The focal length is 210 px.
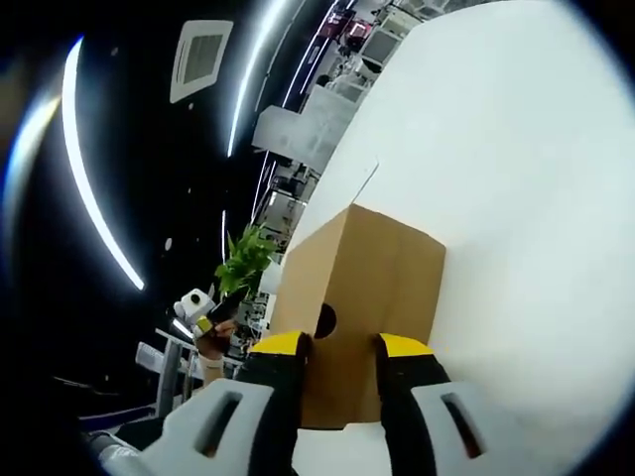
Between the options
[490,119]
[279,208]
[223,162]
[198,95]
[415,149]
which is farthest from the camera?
[279,208]

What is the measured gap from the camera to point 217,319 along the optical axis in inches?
14.76

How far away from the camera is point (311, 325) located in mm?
117

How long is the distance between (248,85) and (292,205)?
3.642m

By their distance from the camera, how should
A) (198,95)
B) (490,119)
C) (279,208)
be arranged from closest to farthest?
(490,119) → (198,95) → (279,208)

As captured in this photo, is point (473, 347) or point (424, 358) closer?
point (424, 358)

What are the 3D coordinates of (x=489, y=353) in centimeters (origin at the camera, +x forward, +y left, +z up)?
(8.6, -9.6, -6.8)

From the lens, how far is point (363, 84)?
2.001m

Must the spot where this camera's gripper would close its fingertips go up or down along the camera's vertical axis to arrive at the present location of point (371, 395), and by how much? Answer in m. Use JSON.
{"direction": "down", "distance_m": 0.045}

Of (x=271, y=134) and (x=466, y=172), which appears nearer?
(x=466, y=172)

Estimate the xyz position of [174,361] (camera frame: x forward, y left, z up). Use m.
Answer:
(2.252, 2.606, -1.970)

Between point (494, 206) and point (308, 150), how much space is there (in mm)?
1117

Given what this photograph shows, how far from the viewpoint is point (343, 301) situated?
115 mm

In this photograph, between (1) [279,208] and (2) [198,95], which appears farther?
(1) [279,208]

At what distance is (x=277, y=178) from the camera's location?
5667 mm

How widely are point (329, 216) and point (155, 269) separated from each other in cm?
343.7

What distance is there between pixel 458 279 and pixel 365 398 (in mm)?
108

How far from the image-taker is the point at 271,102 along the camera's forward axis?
14.796 ft

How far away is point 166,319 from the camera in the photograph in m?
2.816

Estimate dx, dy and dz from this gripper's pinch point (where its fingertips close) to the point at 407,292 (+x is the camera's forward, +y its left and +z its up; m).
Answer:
(0.003, -0.039, 0.022)

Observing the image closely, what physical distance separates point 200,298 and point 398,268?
1.391ft

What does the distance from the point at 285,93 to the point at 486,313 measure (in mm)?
6205

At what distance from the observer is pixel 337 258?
0.119 m

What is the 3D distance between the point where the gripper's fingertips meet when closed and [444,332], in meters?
0.073

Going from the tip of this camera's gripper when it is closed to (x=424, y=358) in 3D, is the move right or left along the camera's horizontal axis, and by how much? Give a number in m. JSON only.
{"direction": "right", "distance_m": 0.031}

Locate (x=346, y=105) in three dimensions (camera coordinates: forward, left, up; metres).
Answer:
(0.852, -0.070, 0.662)

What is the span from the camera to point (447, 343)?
0.398 ft
